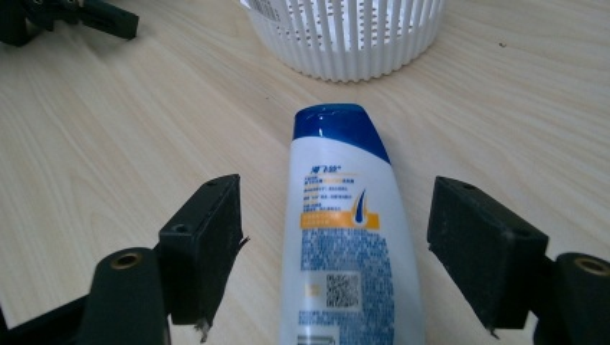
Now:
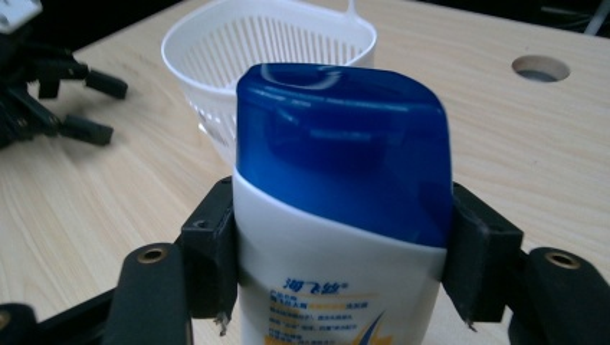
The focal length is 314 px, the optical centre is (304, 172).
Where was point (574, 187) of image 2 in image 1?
out of view
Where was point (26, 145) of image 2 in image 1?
[47, 40]
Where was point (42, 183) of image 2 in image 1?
[70, 79]
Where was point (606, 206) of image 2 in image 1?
out of view
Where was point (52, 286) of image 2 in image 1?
[99, 180]
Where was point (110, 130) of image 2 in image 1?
[134, 17]
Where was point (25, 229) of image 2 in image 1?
[62, 125]
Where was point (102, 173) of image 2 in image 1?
[132, 67]
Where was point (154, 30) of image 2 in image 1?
out of view
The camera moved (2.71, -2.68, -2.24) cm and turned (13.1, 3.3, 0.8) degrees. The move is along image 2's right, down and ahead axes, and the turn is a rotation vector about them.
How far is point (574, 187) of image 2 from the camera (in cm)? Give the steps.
In image 1: out of view, so can't triangulate
Depth by eye ≈ 22.1 cm
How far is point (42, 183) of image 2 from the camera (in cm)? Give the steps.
In image 1: (70, 79)
Lens distortion: small
Without the rotation = (70, 79) rotated by (-13.1, -3.3, -0.8) degrees = (50, 154)
Shift in y = 154 - 183 = -29 px
Pixels from centre = 154 - 172 = -18 px
Depth = (focal length * move down - pixels from centre * move ahead) / shift = (314 * (-2.68) - (-18) * (-2.24)) / (-29) = (-841.52 - 40.32) / (-29) = -881.84 / (-29) = 30.4 cm
